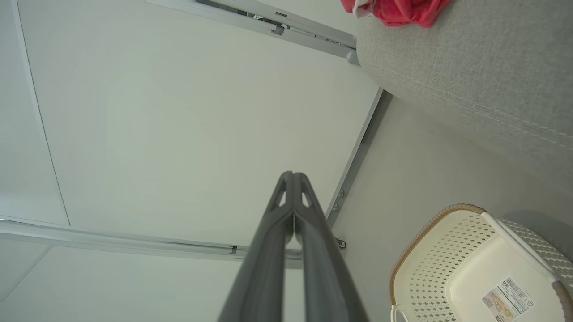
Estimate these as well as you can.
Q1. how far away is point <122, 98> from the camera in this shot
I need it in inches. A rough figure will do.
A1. 29 inches

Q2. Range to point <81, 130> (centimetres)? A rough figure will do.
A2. 76 centimetres

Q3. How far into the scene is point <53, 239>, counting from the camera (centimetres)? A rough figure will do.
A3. 87 centimetres

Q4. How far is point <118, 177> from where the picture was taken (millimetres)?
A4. 851 millimetres

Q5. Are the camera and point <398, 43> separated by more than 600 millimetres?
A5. no

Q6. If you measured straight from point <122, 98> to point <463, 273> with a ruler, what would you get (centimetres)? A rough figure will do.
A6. 108 centimetres

